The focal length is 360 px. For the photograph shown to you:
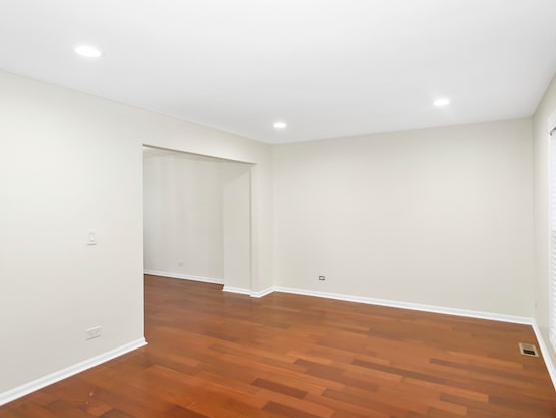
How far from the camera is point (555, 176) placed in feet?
9.65

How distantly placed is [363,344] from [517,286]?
2174mm

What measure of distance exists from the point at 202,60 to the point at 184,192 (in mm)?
4904

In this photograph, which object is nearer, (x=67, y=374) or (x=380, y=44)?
(x=380, y=44)

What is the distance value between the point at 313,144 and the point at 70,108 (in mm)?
3529

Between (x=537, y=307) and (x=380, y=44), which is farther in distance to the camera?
(x=537, y=307)

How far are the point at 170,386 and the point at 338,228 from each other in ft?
11.1

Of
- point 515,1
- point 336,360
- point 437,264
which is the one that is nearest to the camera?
point 515,1

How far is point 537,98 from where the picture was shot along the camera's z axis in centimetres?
350

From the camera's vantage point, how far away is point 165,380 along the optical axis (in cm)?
300

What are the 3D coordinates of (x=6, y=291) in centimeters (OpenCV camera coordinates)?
(-205, 62, 268)

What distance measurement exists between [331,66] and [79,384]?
3.21 metres

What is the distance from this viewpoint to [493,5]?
72.1 inches

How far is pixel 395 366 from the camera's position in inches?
129

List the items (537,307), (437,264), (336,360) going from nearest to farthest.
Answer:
(336,360), (537,307), (437,264)

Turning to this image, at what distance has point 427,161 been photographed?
487 centimetres

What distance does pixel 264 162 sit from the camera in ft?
19.3

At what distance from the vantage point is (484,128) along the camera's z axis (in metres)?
4.53

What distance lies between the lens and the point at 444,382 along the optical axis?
2977 mm

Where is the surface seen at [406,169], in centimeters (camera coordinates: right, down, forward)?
(178, -54, 501)

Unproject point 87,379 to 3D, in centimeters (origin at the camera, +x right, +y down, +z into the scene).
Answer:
(-161, 144, 302)

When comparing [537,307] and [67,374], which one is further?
[537,307]

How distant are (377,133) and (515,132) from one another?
165 cm
